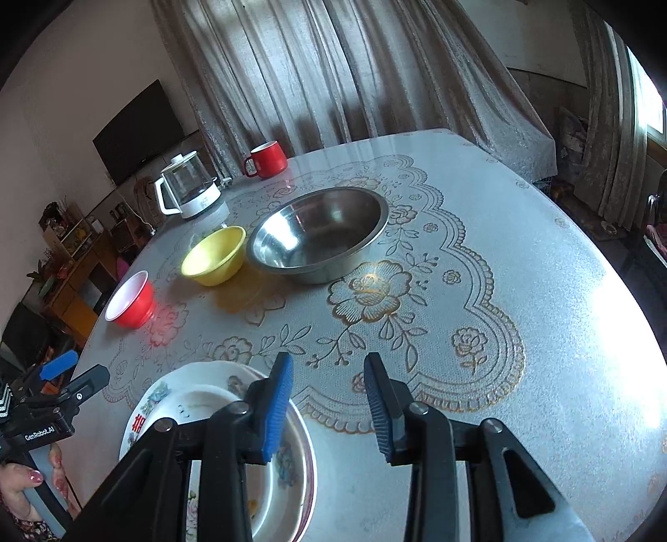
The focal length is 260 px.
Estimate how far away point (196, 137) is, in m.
1.581
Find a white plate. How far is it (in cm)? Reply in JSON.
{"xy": [195, 388], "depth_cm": 19.4}
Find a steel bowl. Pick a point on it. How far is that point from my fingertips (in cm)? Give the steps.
Where the fingertips would meet: at (330, 361), depth ≈ 12.9 cm
Steel bowl: at (320, 234), depth ≈ 34.8 cm
Ahead = object depth - fingertip depth = 34.8 - 12.9 = 21.9 cm
Right of the fingertips ≈ -1.1 cm
Down from the fingertips ≈ -11.5 cm
Straight-line distance = √(ahead² + right² + down²) = √(21.9² + (-1.1)² + (-11.5)²) = 24.8 cm
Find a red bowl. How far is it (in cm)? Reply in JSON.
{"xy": [133, 303], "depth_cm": 32.1}
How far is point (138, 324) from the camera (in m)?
0.354
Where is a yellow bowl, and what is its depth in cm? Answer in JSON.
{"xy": [211, 253], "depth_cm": 40.5}
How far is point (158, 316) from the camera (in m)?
0.363
